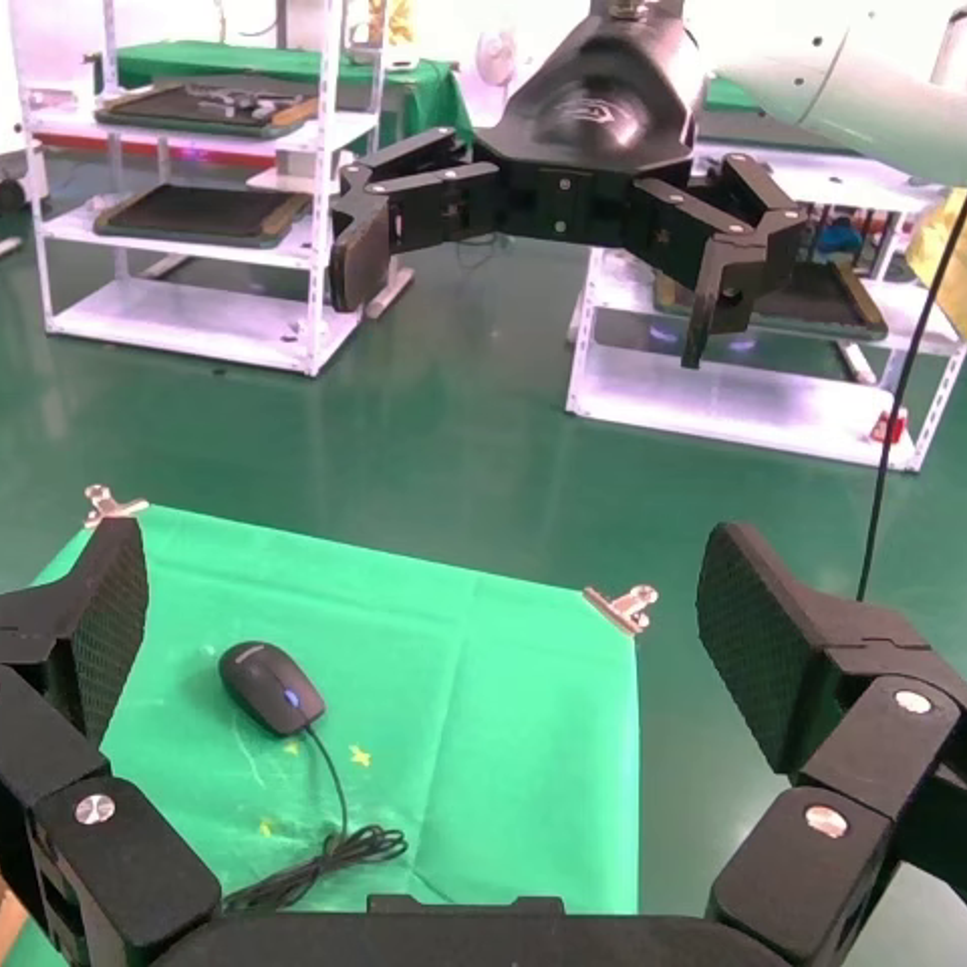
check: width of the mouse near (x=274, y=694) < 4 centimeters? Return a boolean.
false
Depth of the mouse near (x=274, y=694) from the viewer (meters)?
~0.804 meters
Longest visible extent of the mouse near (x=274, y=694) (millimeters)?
~109 millimeters
